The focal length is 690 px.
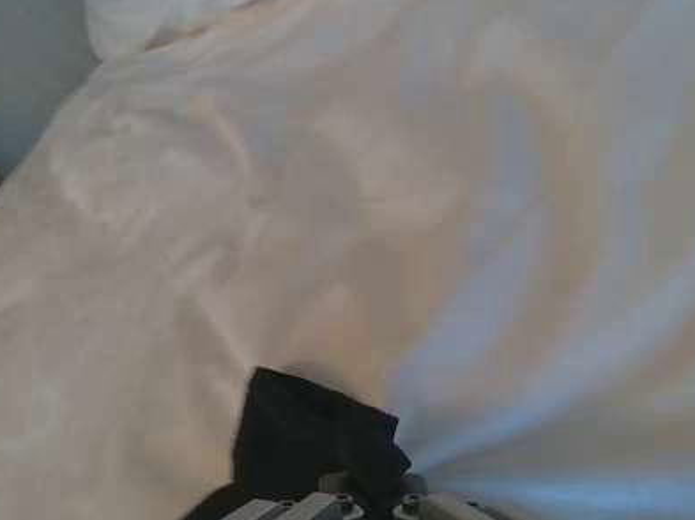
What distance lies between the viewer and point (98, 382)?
1.502 feet

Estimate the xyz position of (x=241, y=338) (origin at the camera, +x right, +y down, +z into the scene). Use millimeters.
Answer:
(-55, 41, 354)

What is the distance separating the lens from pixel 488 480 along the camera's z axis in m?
0.204

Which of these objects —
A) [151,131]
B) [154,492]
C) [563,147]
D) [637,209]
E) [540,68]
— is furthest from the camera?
[151,131]

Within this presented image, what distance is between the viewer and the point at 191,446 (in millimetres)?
331

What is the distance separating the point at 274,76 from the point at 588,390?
40.4 cm

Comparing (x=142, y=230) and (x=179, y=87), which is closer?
(x=142, y=230)

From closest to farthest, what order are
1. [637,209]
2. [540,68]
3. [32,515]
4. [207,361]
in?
[637,209] < [540,68] < [207,361] < [32,515]

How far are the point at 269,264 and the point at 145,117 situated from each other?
0.384 m

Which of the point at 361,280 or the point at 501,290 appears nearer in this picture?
the point at 501,290

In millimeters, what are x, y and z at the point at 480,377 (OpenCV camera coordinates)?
(44, 39, 227)

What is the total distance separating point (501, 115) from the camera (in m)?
0.295

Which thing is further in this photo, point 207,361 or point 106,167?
point 106,167

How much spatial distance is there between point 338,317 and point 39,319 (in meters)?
0.416

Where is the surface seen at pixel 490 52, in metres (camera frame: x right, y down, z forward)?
(0.065, -0.094, 0.328)

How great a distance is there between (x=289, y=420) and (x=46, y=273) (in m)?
0.511

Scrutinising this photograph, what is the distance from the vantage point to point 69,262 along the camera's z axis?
64.8 cm

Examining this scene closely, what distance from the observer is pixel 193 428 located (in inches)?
13.36

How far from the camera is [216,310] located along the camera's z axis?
39.2 centimetres

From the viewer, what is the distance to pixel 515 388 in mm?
215

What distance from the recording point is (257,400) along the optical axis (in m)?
0.280

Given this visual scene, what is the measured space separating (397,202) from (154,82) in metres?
0.548

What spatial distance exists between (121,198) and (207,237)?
206mm
